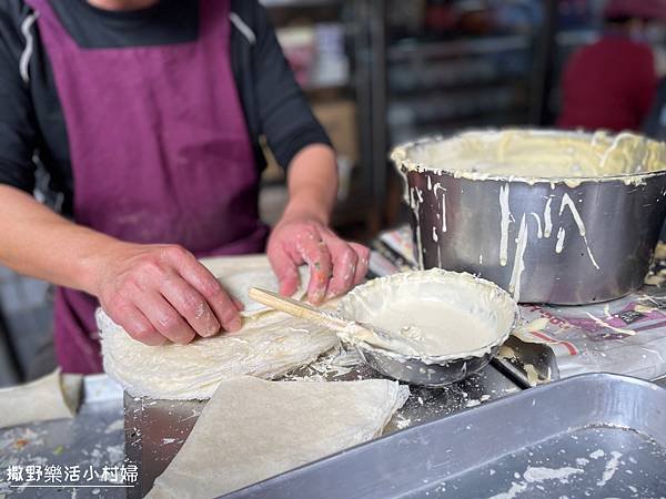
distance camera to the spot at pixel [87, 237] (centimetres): 92.8
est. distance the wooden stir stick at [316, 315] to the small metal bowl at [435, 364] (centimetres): 11.3
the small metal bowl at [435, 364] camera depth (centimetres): 77.6
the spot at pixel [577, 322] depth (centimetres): 87.6
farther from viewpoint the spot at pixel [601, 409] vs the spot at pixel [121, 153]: spot at pixel [121, 153]
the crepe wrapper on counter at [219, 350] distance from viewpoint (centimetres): 85.7
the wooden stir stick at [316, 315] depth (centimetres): 81.1
